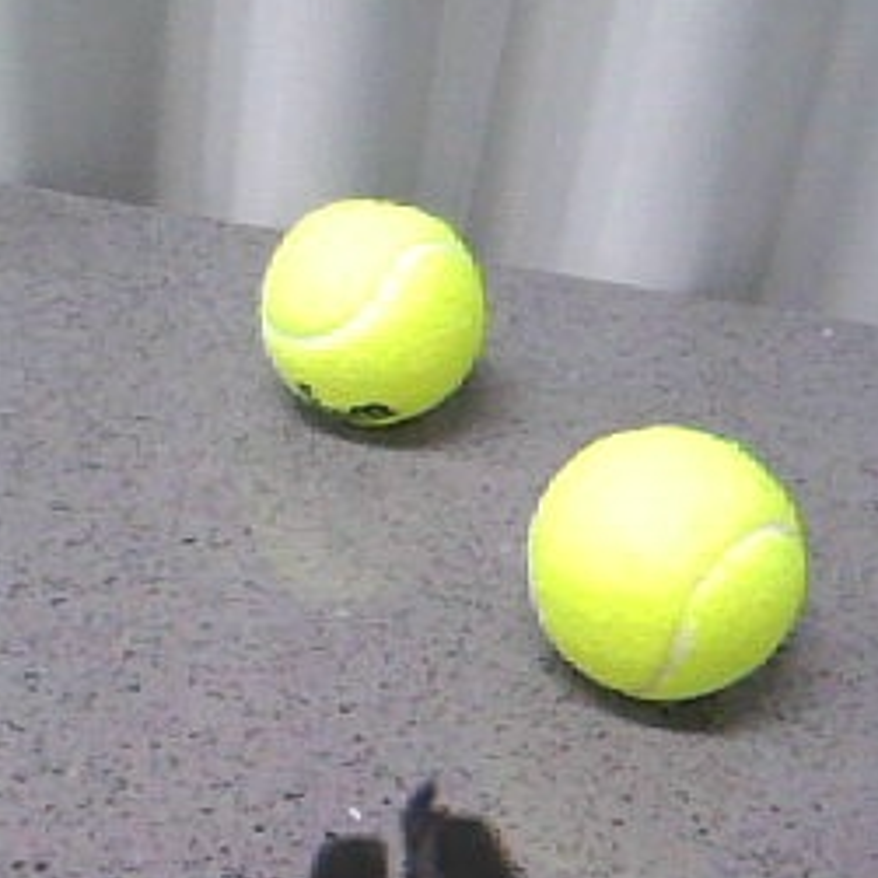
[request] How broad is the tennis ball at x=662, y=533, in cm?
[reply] approx. 7 cm
